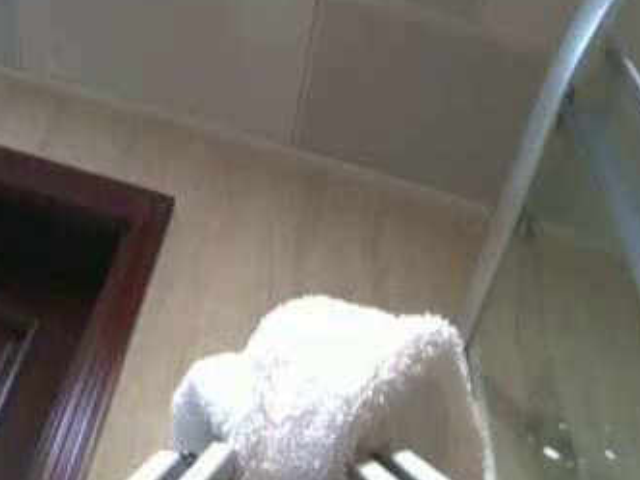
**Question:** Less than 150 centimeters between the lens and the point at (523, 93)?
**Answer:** Yes

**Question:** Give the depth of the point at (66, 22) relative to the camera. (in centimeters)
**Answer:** 93.0

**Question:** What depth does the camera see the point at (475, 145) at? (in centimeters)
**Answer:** 98.0

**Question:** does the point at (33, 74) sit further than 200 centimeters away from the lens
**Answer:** No

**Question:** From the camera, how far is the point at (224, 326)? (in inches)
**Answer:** 30.8

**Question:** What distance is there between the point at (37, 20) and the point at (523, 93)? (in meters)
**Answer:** 0.732

